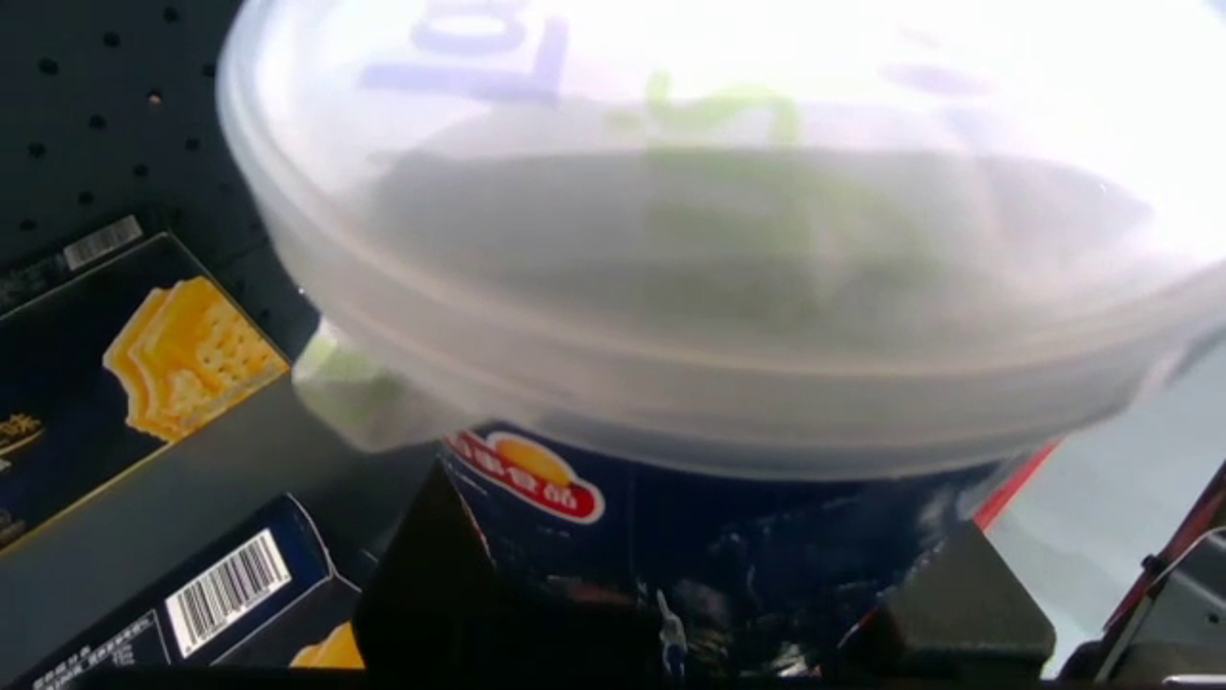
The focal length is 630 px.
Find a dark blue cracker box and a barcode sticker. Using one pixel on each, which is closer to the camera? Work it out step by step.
Dark blue cracker box: at (83, 430), depth ≈ 28.5 cm
Barcode sticker: at (219, 597), depth ≈ 16.3 cm
Compare the depths: 16.3 < 28.5
Closer: barcode sticker
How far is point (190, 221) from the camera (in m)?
0.301
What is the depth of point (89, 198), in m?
0.271
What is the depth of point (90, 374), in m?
0.273
